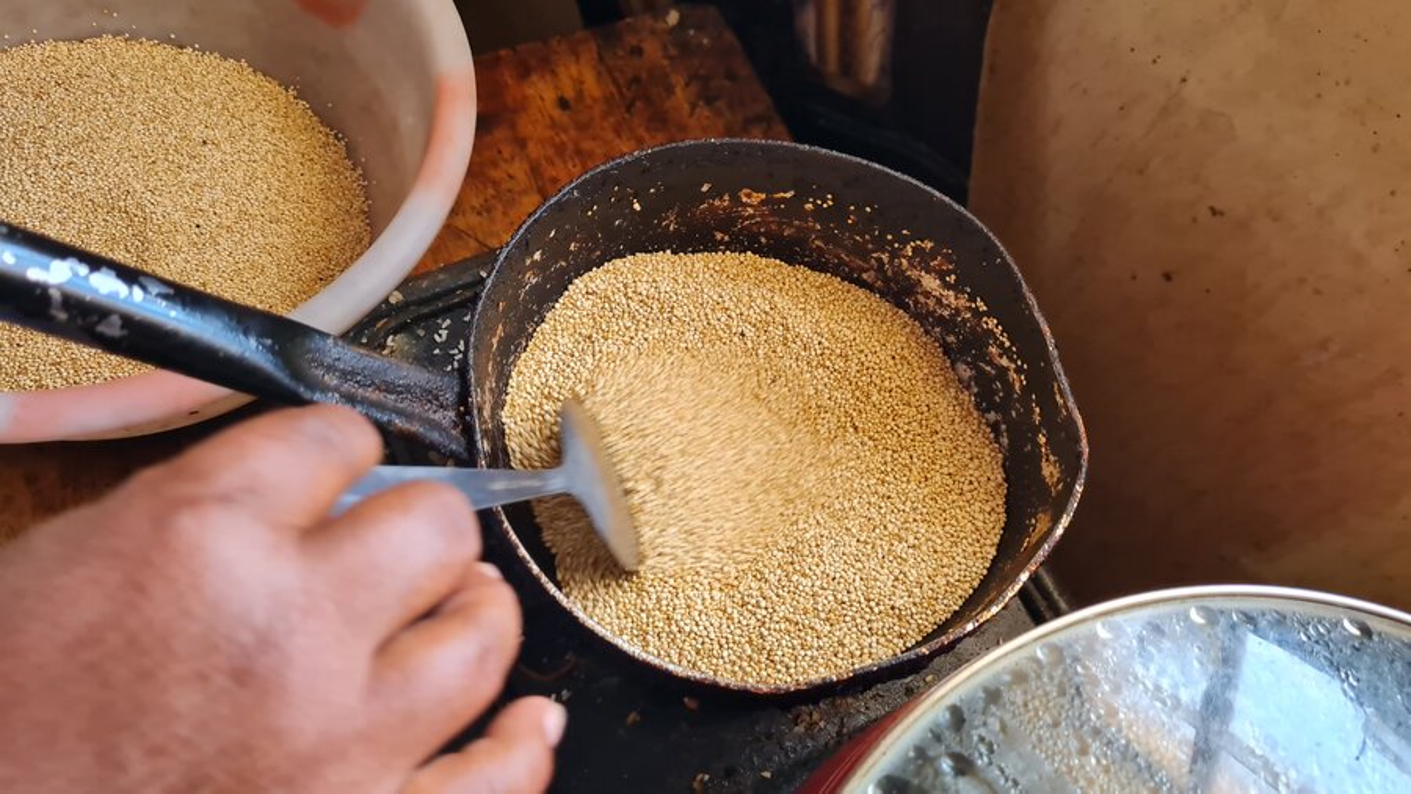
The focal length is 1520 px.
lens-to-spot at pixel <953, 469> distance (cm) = 47.6
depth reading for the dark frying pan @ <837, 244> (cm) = 50.8
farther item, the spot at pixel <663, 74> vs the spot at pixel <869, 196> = spot at pixel <663, 74>
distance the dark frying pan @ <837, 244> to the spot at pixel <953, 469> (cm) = 8.7
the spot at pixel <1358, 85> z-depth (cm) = 42.6
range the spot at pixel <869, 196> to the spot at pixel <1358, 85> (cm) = 14.5
